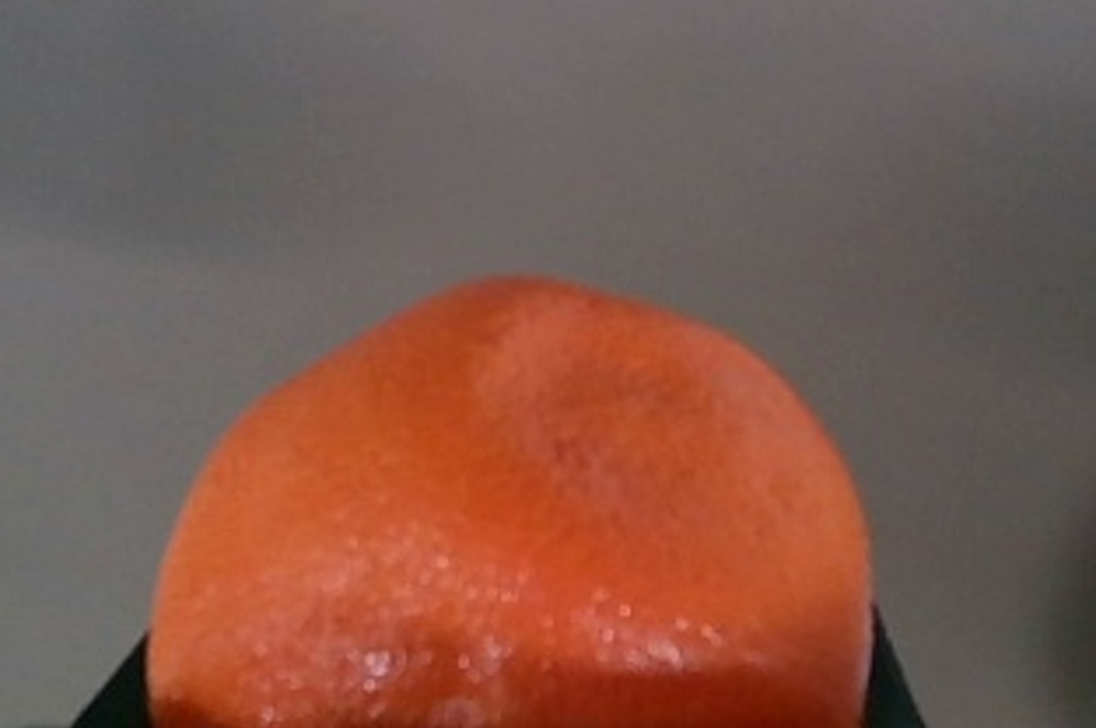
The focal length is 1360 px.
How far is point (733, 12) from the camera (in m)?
0.322
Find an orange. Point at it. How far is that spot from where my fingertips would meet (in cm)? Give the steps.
Where the fingertips would meet: at (524, 699), depth: about 16.4 cm
Orange: at (509, 642), depth: about 11.7 cm
Forward = object depth - fingertip depth = 11.7 - 16.4 = -4.7 cm
Right of the fingertips: about 0.2 cm
Down from the fingertips: about -2.3 cm
Total distance = sqrt(forward^2 + right^2 + down^2) = sqrt((-4.7)^2 + 0.2^2 + (-2.3)^2) = 5.2 cm
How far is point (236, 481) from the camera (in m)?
0.137
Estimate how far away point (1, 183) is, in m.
0.362
